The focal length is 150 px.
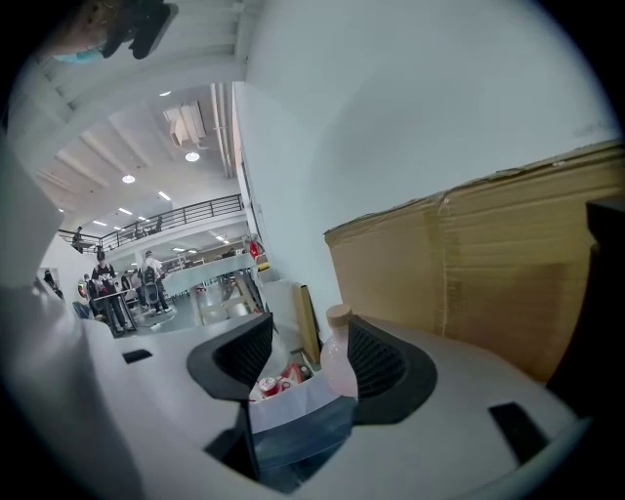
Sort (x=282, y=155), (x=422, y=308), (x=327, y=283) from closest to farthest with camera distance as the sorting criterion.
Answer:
(x=422, y=308) → (x=327, y=283) → (x=282, y=155)

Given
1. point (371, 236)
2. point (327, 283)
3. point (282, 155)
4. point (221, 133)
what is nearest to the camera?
point (371, 236)

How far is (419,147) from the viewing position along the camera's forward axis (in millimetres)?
158

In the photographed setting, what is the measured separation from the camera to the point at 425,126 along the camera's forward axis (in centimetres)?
13.8

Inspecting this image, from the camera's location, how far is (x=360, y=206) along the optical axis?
0.975 ft

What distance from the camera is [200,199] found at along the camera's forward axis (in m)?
5.256

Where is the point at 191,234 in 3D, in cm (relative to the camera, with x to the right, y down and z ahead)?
(-506.3, -41.6, 517.3)

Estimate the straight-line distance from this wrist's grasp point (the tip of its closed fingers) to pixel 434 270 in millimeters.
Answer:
178

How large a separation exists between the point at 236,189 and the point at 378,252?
7417mm

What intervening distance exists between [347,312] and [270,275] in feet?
6.530

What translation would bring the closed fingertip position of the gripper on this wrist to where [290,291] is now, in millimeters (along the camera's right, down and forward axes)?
(-138, 261, 847)

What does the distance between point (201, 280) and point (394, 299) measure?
1.085 meters

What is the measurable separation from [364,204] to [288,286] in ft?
2.650

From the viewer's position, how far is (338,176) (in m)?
0.337

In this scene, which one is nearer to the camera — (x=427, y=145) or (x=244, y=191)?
(x=427, y=145)

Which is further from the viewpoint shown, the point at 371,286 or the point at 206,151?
the point at 206,151

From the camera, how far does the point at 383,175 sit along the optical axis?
22.8 centimetres

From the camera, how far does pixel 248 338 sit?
0.065m

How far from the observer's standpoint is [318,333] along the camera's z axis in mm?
766

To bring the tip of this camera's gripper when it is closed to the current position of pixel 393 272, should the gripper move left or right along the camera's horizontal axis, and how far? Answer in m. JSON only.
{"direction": "right", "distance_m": 0.145}

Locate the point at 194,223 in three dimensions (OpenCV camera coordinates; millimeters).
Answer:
(-5008, -923, 5269)

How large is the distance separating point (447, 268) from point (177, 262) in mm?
6888

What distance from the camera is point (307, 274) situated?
2.378 feet

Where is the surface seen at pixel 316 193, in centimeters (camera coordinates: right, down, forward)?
(1.5, -16.2, 45.1)

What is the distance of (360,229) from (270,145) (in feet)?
2.838

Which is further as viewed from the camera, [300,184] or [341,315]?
[300,184]

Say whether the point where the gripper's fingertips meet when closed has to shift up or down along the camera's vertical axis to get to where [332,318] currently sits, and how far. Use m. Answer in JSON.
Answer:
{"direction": "down", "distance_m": 0.025}
